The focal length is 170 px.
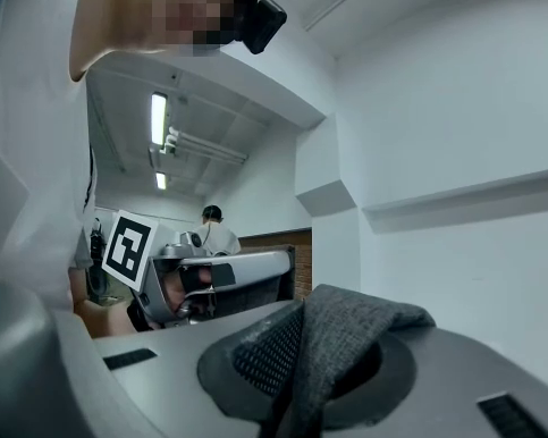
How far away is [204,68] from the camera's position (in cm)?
80.3

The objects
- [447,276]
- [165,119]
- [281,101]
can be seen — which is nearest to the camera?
[447,276]

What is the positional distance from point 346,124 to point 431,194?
759 millimetres

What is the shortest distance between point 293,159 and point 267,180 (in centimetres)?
53.1

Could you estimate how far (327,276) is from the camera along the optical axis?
1088 millimetres

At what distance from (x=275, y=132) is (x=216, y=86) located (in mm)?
1055

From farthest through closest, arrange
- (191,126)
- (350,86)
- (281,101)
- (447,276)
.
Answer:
1. (191,126)
2. (350,86)
3. (281,101)
4. (447,276)

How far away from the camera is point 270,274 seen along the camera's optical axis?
15.8cm

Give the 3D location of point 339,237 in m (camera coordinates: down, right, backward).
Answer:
(0.123, 0.418, -1.037)

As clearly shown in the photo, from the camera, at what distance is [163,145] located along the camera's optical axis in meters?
2.807

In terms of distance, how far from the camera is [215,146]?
2.988 meters

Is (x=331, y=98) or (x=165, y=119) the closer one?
(x=331, y=98)

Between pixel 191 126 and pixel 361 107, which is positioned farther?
pixel 191 126

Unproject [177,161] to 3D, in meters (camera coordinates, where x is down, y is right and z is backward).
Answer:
(-1.184, -2.075, -3.428)

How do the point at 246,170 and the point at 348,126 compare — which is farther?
the point at 246,170

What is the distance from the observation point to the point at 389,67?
33.05 inches

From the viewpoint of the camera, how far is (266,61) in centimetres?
85.0

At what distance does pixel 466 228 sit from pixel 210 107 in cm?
327.9

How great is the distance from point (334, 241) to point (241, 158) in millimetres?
2654

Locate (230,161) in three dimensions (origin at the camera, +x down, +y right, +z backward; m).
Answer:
(-1.090, -0.850, -3.239)

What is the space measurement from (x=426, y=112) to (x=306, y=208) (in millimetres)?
1014

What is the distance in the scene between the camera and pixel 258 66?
0.815m

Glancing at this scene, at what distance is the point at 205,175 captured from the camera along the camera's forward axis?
14.772 feet
